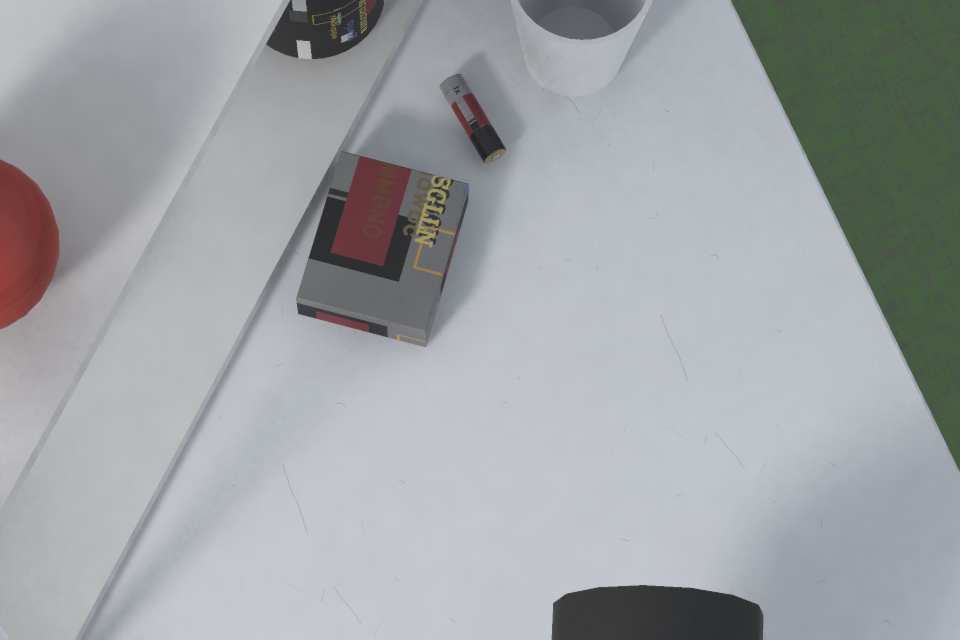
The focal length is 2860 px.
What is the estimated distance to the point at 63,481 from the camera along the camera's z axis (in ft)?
4.858

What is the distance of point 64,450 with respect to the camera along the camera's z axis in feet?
4.875

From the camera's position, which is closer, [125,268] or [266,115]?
[125,268]

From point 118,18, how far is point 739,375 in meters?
0.419

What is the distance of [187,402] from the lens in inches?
58.86

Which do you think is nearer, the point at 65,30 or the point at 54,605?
the point at 65,30

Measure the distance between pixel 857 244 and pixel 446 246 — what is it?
917 millimetres

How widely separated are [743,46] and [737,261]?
126 mm

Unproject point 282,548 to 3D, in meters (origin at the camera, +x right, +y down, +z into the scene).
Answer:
(-0.103, 0.119, 1.484)

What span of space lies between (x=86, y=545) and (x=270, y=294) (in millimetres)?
168

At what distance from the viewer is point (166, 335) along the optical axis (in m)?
1.506

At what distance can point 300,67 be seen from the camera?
1.554 meters

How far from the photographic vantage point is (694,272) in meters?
1.534

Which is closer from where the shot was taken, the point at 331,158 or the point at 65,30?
the point at 65,30

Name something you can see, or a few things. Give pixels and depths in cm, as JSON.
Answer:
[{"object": "box", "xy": [383, 249], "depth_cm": 150.7}]

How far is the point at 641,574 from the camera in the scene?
4.864 feet

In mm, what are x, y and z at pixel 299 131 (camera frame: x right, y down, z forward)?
(-97, -102, 1543)

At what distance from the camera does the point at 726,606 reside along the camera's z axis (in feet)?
3.089
